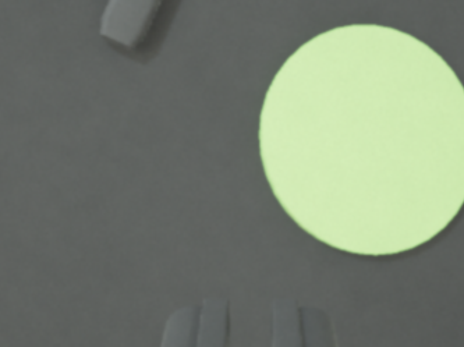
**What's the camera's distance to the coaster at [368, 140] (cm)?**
23.5 cm

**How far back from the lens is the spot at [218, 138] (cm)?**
22.9 cm

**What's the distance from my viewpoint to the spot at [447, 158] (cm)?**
24.1 cm

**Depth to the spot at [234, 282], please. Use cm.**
22.4 cm

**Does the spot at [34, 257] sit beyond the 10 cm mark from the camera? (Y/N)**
Y

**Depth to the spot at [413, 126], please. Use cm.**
23.9 cm

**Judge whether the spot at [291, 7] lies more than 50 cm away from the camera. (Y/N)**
N

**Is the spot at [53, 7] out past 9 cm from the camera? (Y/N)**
Y

